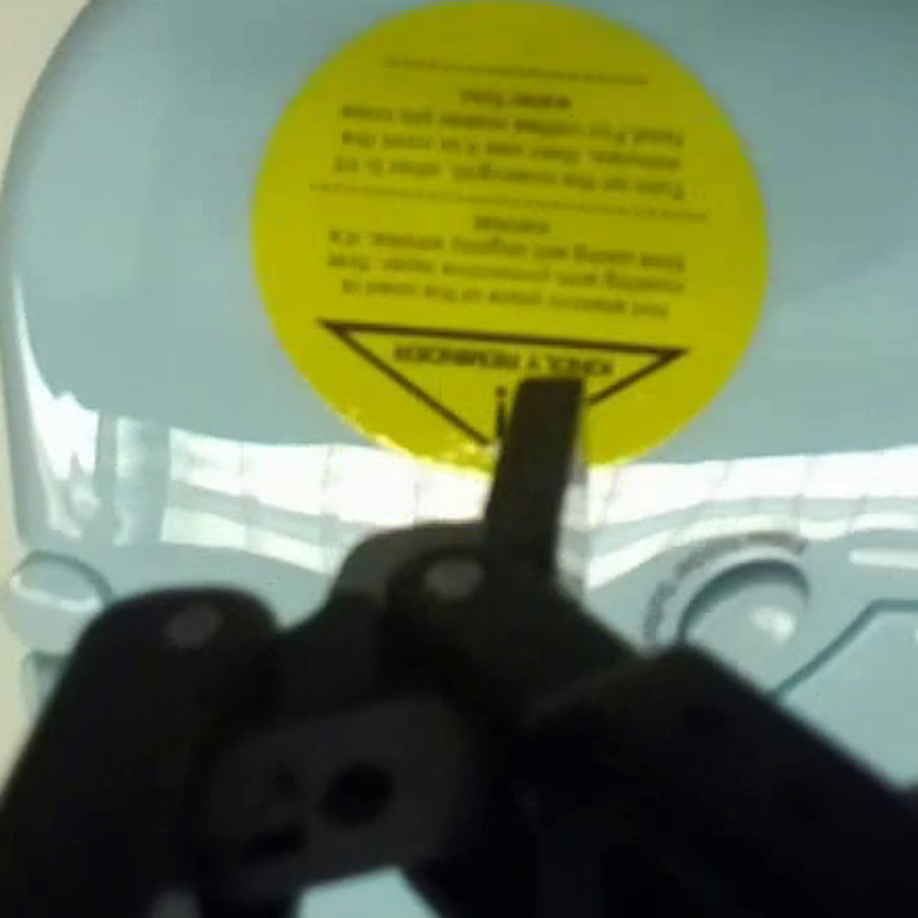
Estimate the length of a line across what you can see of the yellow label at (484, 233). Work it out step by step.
Actual size ≈ 6.9 cm
Endpoints: (249, 245), (764, 220)
Size in pixels = √((764 − 249)² + (245 − 220)²) = 516 px
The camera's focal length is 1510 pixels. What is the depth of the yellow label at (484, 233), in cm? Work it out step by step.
Distance = focal length × actual size / size in pixels = 1510 × 6.9 / 516 = 20.2 cm
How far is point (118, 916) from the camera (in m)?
0.083
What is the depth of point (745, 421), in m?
0.206
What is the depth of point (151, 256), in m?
0.203
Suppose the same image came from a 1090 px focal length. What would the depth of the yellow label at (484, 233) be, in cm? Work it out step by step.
Distance = focal length × actual size / size in pixels = 1090 × 6.9 / 516 = 14.6 cm
